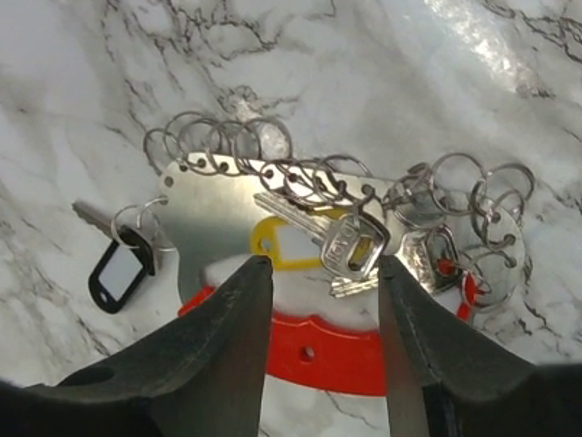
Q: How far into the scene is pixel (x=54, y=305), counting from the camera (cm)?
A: 28.5 centimeters
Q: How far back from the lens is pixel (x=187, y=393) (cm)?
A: 7.4 centimeters
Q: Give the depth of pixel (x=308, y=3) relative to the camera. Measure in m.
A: 0.218 meters
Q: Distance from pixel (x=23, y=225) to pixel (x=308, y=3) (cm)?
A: 17.4 centimeters
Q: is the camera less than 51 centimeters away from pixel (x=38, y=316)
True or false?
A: true
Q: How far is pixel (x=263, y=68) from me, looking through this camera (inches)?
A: 9.0 inches
